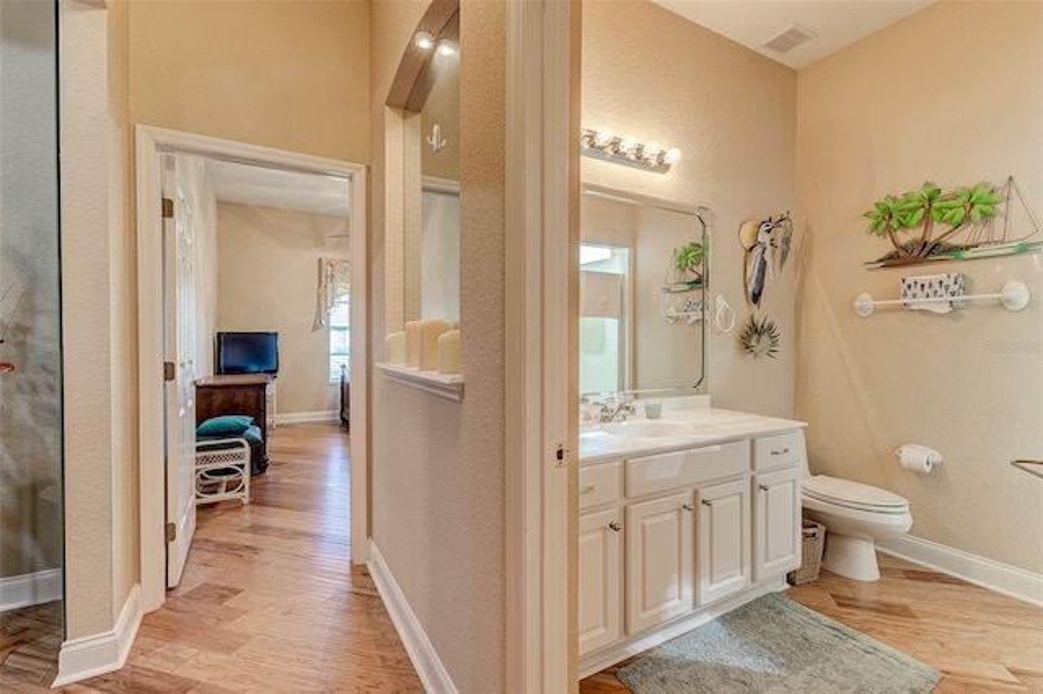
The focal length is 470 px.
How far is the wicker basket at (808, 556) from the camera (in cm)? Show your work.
Endpoints: (816, 521), (798, 585)
Actual size ≈ 33.6 cm
Apparent size = √((816 - 798)² + (585 - 521)²) = 66 px
Depth = focal length × actual size / apparent size = 470 × 33.6 / 66 = 239.3 cm
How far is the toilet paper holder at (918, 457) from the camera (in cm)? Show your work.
Endpoints: (895, 451), (941, 462)
Actual size ≈ 25.7 cm
Apparent size = √((941 - 895)² + (462 - 451)²) = 47 px
Depth = focal length × actual size / apparent size = 470 × 25.7 / 47 = 257.0 cm
